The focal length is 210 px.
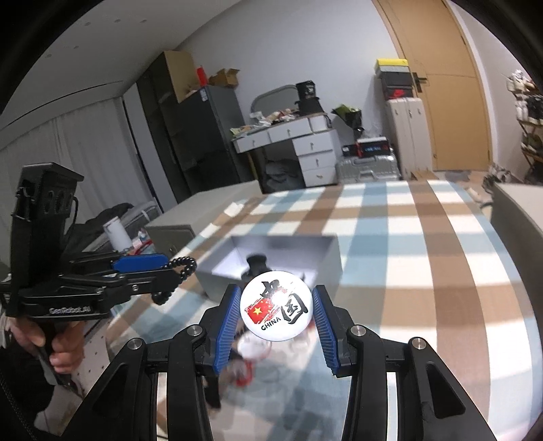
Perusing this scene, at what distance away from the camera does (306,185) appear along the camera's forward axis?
188.7cm

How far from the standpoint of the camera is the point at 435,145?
1.495 metres

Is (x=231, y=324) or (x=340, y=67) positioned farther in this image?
(x=340, y=67)

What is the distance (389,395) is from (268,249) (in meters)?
0.255

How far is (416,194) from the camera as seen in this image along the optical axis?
1.351ft

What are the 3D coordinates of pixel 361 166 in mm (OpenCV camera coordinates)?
(594, -491, 1343)

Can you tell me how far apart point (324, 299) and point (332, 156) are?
5.712 ft

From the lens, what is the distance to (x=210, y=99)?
1.710 m

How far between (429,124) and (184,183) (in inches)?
117.28

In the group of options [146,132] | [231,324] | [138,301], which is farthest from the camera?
[146,132]

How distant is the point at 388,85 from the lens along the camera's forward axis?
115.1cm

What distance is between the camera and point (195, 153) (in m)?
2.170

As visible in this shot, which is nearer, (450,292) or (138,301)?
(450,292)

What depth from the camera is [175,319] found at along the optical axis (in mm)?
287

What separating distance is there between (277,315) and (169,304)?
30.2 cm

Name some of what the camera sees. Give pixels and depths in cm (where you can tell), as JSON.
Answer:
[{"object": "round white badge", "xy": [276, 308], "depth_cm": 11.2}, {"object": "hair tie", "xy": [180, 271]}, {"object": "grey box", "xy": [326, 271], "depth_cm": 21.7}]

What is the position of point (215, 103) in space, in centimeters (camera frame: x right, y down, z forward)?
(-64.0, -136.6, 177.1)

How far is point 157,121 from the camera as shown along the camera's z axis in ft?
7.155
